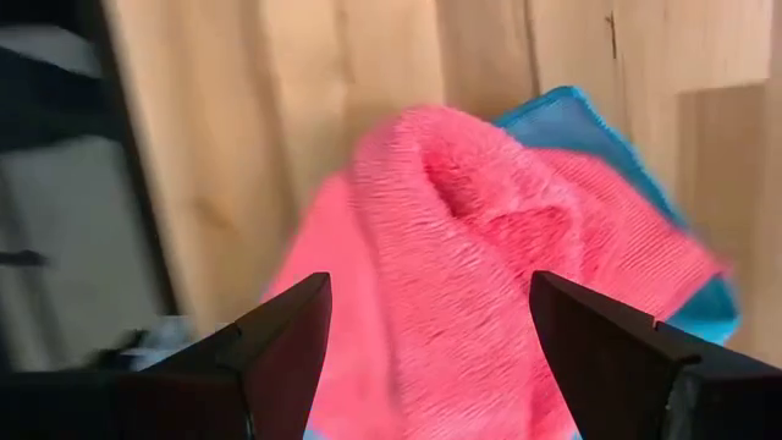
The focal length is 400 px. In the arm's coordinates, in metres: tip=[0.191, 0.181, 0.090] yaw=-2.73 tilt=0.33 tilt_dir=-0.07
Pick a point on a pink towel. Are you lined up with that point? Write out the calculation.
Pink towel: at (489, 246)
Going straight down, the gripper lands at: (459, 246)
Error right in the image ≈ 0.011 m
Error up in the image ≈ 0.000 m
Image right, in the arm's axes = (cos(yaw), sin(yaw)) = (cos(-2.73), sin(-2.73)) = (-0.916, -0.400)
Image up, in the arm's axes = (-sin(yaw), cos(yaw)) = (0.400, -0.916)
Move = error right × image right + error up × image up = 0.011 × (-0.916, -0.400) + 0.000 × (0.400, -0.916) = (-0.010, -0.004) m
Goal = tip + move = (0.191, 0.181) + (-0.010, -0.004) = (0.181, 0.177) m
Distance to move = √((-0.010)² + (-0.004)²) = 0.011 m
Lined up (within 0.02 m)? 0.011 < 0.02, so yes
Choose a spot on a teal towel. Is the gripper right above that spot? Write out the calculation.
Teal towel: at (574, 103)
Going straight down, the gripper lands at: (459, 246)
Error right in the image ≈ 0.041 m
Error up in the image ≈ 0.055 m
Image right, in the arm's axes = (cos(yaw), sin(yaw)) = (cos(-2.73), sin(-2.73)) = (-0.916, -0.400)
Image up, in the arm's axes = (-sin(yaw), cos(yaw)) = (0.400, -0.916)
Move = error right × image right + error up × image up = 0.041 × (-0.916, -0.400) + 0.055 × (0.400, -0.916) = (-0.016, -0.067) m
Goal = tip + move = (0.191, 0.181) + (-0.016, -0.067) = (0.175, 0.114) m
Distance to move = √((-0.016)² + (-0.067)²) = 0.069 m
Lined up (within 0.02 m)? 0.069 ≥ 0.02, so no
